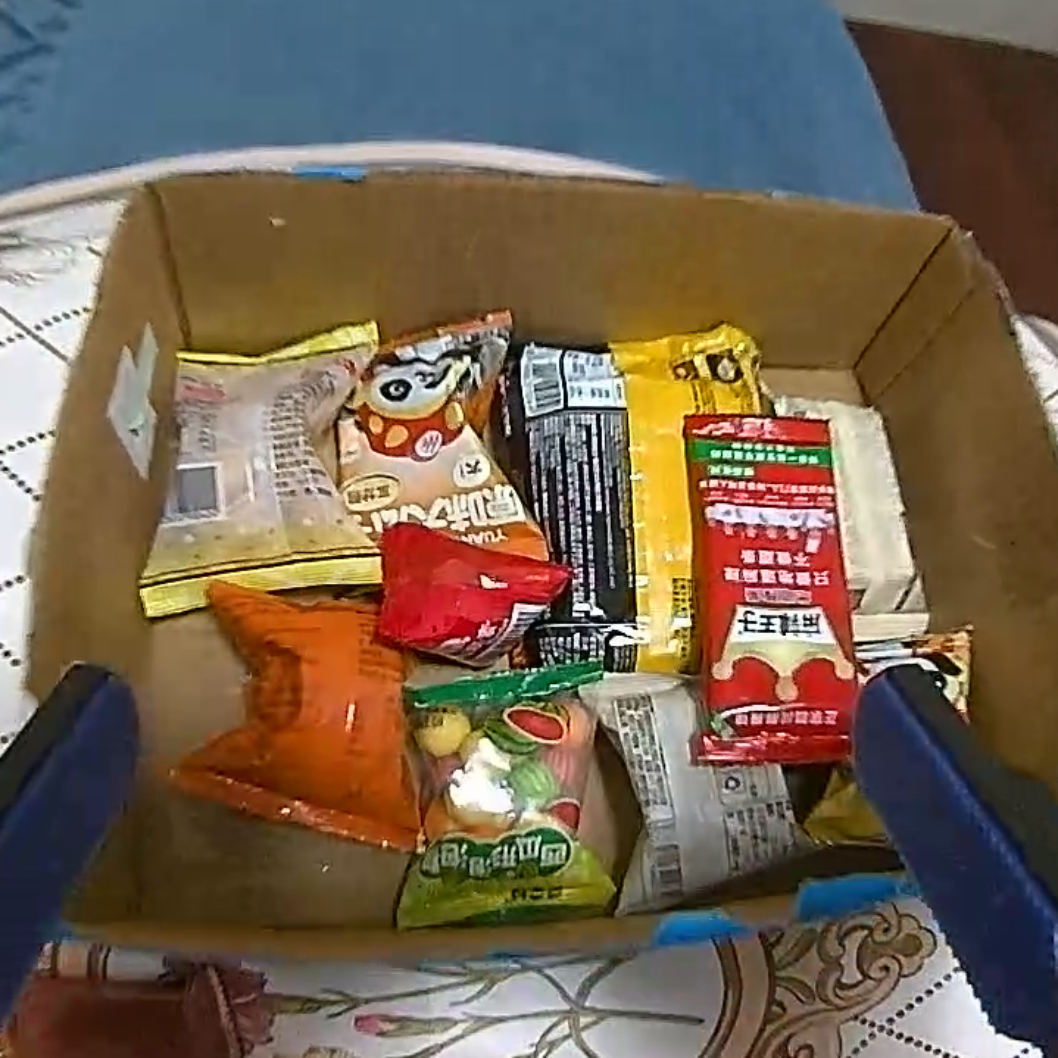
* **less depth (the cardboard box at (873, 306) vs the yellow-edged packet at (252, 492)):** the yellow-edged packet
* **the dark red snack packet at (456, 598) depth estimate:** 0.29 meters
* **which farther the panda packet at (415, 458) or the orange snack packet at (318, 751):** the panda packet
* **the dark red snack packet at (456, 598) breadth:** 0.05 meters
